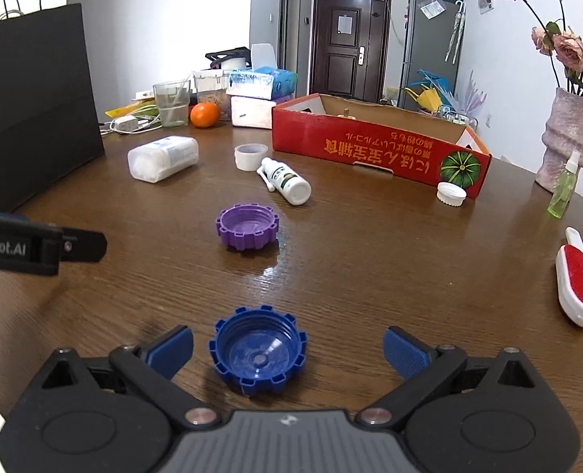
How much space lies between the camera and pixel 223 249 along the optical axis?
0.251 metres

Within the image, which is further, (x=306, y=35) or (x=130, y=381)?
(x=306, y=35)

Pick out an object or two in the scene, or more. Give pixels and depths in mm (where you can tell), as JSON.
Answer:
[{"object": "green spray bottle", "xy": [563, 191]}, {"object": "red cardboard box", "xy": [369, 145], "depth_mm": 394}, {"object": "white ring", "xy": [251, 156]}, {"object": "blue ridged cap", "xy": [257, 350], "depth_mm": 158}, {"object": "white cap", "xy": [451, 194], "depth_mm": 336}, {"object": "white spray bottle", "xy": [287, 181], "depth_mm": 307}]

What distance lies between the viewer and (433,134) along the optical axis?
1.752 ft

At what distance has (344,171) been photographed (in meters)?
0.404

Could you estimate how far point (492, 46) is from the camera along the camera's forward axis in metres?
1.382

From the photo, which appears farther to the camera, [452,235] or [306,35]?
[306,35]

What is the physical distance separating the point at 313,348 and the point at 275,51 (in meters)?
3.637

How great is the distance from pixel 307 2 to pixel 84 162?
14.874ft

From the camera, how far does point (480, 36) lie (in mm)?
1576

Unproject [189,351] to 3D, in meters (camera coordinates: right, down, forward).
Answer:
(-0.044, 0.049, 0.117)

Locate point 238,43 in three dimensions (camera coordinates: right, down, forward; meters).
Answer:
(-0.485, -1.827, 2.354)

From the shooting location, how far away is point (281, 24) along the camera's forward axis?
294.2cm

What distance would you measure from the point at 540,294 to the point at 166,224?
381 millimetres

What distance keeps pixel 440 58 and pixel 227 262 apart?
3121 millimetres

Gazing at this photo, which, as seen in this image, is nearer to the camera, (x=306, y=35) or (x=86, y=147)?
(x=86, y=147)

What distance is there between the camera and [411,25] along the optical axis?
219.8cm

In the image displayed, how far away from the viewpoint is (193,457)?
40 millimetres
